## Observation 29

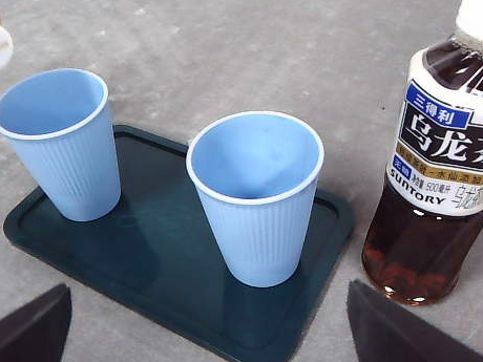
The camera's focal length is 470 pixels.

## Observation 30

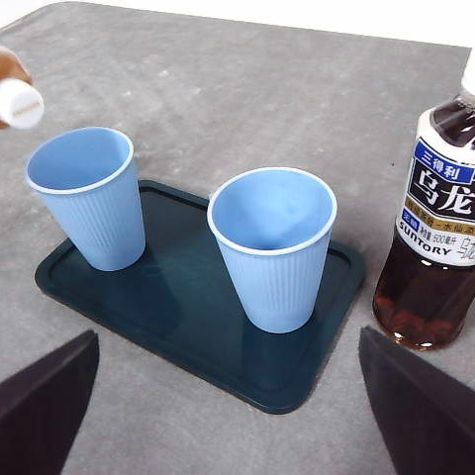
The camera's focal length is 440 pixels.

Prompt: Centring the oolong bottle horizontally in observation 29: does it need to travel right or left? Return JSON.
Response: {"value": "left"}

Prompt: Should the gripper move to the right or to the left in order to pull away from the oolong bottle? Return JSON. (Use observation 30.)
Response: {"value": "left"}

